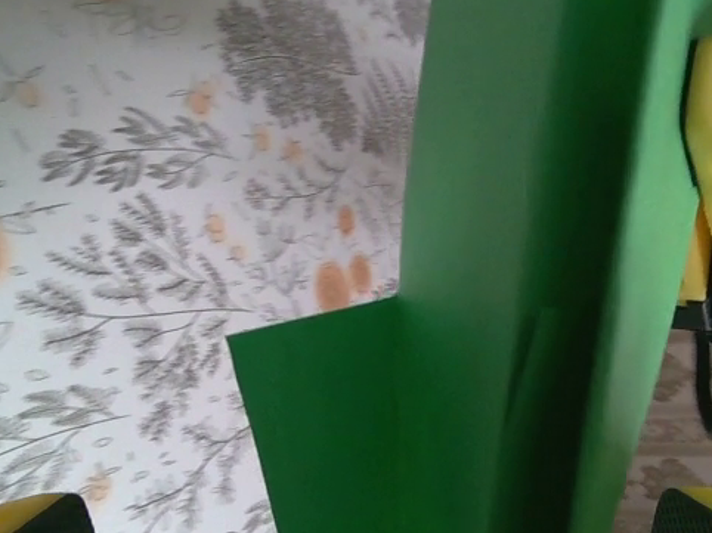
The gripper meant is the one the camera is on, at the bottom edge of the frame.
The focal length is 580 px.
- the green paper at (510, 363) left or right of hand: right
